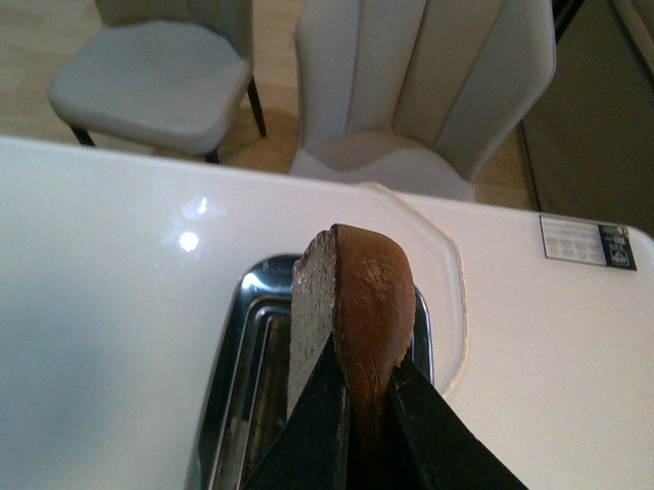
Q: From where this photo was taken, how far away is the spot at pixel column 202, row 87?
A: 104.8 cm
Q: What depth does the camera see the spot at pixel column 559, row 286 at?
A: 54.8 cm
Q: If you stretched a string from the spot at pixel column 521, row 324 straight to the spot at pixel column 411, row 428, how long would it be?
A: 51.3 cm
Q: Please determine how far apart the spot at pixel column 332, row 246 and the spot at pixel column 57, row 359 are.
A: 47.5 cm
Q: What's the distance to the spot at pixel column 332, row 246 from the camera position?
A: 10.2 cm
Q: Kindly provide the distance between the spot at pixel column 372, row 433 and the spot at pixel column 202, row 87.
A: 112.3 cm
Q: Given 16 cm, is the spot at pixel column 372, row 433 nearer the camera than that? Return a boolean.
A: true
